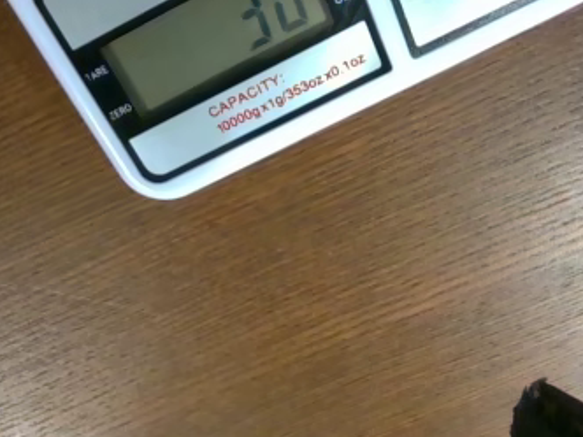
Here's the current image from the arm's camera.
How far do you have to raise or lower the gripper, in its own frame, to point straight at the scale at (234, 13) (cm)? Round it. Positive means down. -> -5
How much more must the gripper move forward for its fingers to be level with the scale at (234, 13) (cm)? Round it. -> 7
